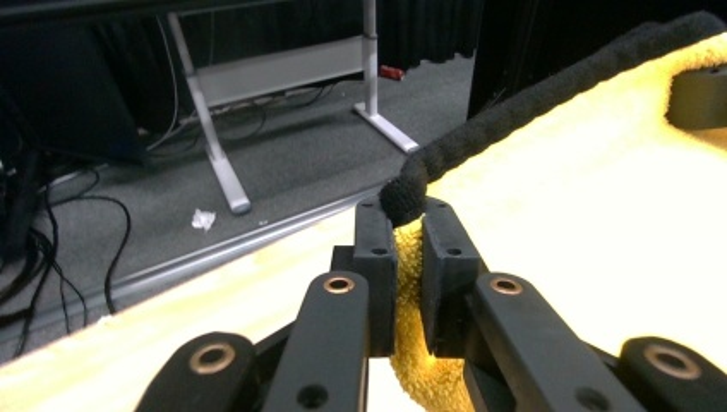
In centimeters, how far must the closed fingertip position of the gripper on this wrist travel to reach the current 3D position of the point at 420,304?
3.1

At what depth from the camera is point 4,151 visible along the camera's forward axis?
129.2cm

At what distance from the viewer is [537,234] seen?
0.127 m

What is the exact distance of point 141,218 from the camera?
1303 millimetres

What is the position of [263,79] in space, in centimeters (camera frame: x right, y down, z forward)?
(-40.3, -50.6, 148.5)

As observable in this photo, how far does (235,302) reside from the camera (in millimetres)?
333

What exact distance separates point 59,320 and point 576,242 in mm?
1308

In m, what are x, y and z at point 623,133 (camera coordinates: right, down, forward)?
(0.098, -0.028, 0.140)

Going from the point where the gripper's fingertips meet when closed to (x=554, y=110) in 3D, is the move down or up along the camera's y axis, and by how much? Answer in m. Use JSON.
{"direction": "up", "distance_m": 0.034}

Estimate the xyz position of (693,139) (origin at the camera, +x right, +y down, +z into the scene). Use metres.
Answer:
(0.129, -0.026, 0.144)

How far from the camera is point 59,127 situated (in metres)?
1.310

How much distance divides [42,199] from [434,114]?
1686mm

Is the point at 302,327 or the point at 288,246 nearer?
the point at 302,327

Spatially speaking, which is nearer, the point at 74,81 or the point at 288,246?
the point at 288,246

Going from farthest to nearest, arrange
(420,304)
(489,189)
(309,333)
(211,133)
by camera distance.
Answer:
(211,133), (489,189), (420,304), (309,333)

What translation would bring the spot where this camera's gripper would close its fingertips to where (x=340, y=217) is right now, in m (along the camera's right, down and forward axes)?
(-0.036, 0.010, 0.300)

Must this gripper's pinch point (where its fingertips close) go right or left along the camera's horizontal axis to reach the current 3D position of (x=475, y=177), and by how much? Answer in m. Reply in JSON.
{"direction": "right", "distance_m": 0.025}

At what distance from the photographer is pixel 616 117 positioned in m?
0.136

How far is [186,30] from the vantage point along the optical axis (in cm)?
142.5

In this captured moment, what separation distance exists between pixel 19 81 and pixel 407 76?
5.663 ft

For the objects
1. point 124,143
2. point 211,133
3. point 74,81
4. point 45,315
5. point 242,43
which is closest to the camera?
point 45,315

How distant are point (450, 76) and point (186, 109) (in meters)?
1.441

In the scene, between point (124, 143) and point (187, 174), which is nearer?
point (124, 143)

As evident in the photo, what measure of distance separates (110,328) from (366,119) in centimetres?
156.3

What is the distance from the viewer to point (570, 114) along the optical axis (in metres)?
0.127

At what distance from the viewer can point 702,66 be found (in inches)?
5.35

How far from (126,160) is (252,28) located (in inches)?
30.31
